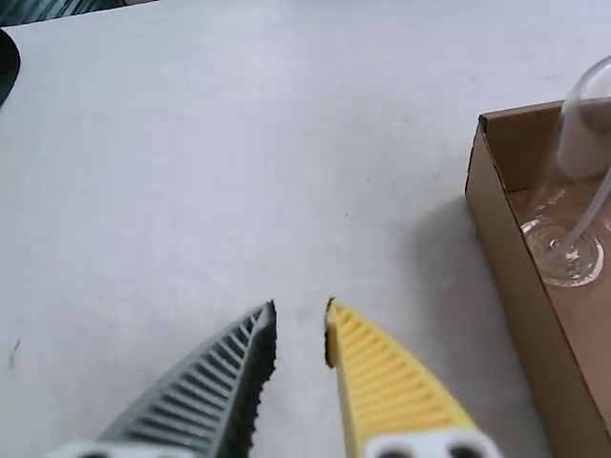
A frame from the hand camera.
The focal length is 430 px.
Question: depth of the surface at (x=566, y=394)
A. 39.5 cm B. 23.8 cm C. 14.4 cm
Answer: C

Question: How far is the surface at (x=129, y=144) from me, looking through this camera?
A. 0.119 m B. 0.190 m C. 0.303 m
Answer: C

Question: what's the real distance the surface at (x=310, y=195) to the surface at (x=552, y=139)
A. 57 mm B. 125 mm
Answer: B

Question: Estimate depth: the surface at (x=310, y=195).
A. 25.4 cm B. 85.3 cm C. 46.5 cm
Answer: A

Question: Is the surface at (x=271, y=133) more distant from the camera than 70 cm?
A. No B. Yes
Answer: A

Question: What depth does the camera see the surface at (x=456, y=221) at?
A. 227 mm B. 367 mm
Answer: A

